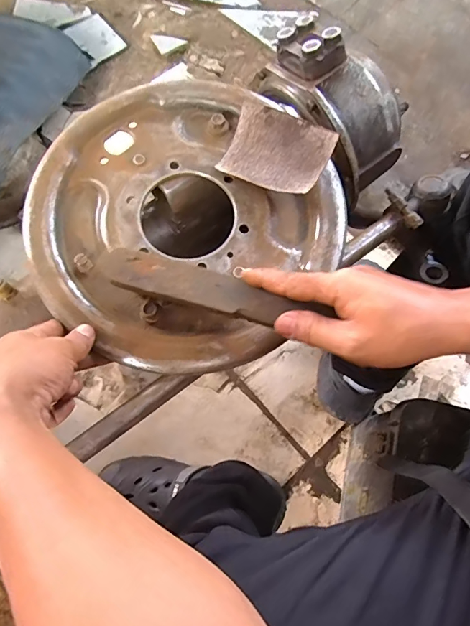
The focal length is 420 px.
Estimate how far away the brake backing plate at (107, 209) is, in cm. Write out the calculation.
Endpoints: (22, 225), (346, 225)
Physical size ≈ 31.1 cm
Size in pixels = 346 - 22 = 324 px
Depth = focal length × physical size / size in pixels = 420 × 31.1 / 324 = 40.3 cm
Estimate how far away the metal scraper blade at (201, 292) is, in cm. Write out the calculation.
Endpoints: (101, 257), (336, 316)
Physical size ≈ 19.4 cm
Size in pixels = √((336 - 101)² + (316 - 257)²) = 242 px
Depth = focal length × physical size / size in pixels = 420 × 19.4 / 242 = 33.7 cm
